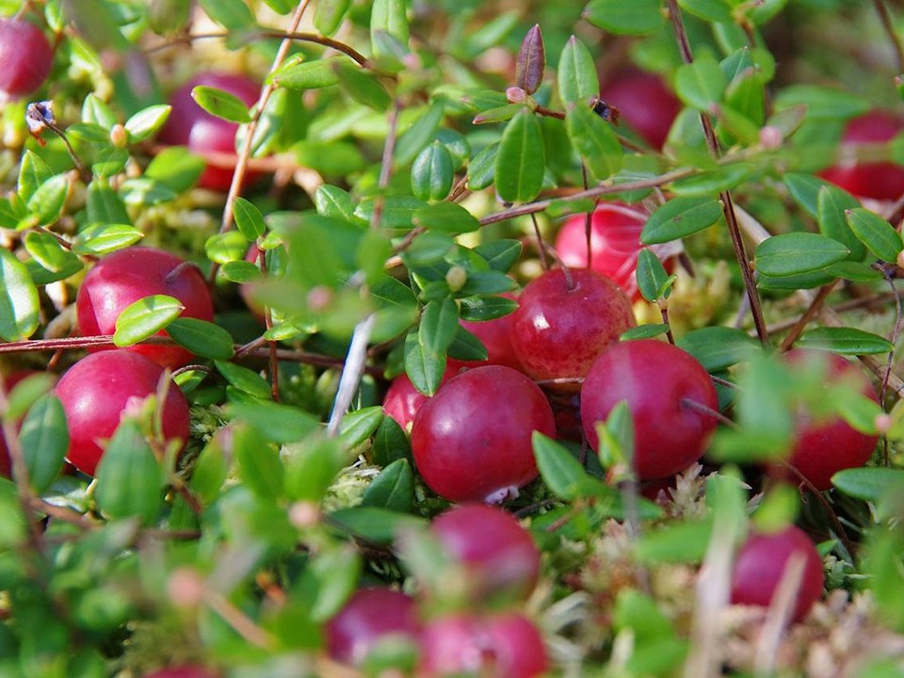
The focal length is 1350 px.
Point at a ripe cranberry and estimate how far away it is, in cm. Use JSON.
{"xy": [653, 403], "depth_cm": 11.8}
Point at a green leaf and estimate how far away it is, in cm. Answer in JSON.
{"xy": [129, 476], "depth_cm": 10.7}
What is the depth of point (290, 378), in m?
0.147
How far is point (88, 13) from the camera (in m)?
0.108
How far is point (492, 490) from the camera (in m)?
0.123
